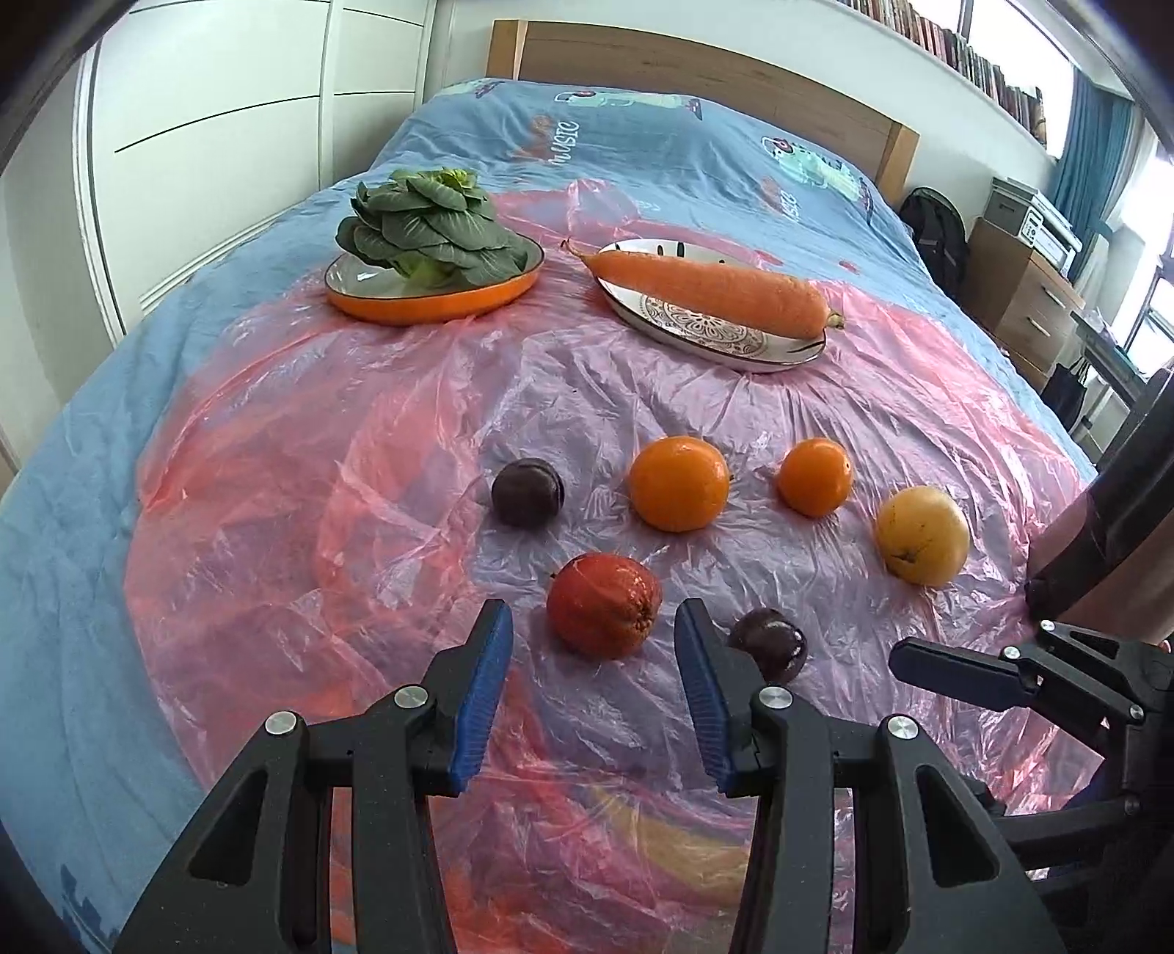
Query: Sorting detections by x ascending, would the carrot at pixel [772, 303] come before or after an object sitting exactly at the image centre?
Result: after
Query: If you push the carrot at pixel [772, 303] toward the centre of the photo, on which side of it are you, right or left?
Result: right
